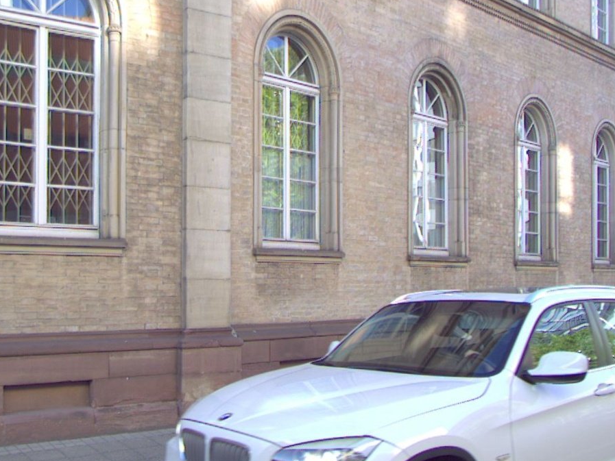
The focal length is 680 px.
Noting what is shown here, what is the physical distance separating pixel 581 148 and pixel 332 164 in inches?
291

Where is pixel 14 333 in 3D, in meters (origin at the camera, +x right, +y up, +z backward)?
(-2.63, -0.89, -5.71)

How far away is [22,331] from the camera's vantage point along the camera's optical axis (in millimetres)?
5765

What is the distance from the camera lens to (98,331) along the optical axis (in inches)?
247

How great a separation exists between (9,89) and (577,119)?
11374 millimetres

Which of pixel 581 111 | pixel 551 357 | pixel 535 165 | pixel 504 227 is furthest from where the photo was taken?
pixel 581 111

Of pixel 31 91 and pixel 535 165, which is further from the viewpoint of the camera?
pixel 535 165

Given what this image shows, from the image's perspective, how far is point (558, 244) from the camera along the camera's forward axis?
44.6 ft

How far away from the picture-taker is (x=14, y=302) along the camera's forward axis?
226 inches

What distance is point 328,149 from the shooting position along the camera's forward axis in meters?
8.99

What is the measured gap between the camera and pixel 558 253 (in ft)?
44.5

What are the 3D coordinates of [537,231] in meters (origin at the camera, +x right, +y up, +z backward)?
(4.14, -0.05, -13.39)

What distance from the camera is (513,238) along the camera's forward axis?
506 inches

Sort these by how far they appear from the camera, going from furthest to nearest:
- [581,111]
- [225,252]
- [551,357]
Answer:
[581,111] > [225,252] > [551,357]

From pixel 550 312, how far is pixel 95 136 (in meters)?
4.38

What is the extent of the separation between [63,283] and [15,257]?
51 cm

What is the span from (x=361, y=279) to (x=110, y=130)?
4.22m

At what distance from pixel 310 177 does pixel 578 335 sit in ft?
14.8

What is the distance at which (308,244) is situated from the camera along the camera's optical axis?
8.91 meters

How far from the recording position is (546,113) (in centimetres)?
1344

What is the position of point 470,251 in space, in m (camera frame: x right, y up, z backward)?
(2.54, -0.33, -11.43)

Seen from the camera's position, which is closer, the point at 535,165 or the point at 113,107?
the point at 113,107

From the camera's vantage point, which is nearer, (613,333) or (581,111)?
(613,333)
